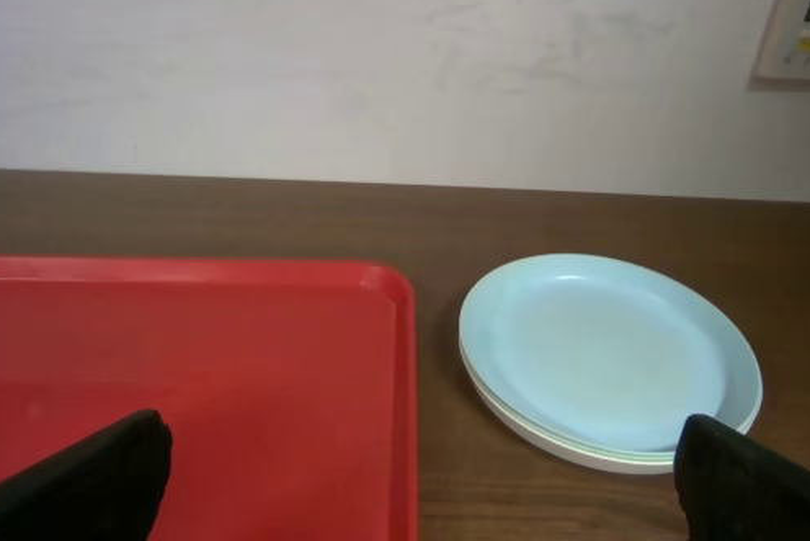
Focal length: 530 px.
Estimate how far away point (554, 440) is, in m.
0.284
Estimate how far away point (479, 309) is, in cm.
36.8
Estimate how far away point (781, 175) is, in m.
0.613
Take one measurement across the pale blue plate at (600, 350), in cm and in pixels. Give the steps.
Actual size ≈ 18.2 cm
Edge pixels: (461, 328), (761, 385)
Size in pixels = √((761 - 461)² + (385 - 328)²) = 305 px
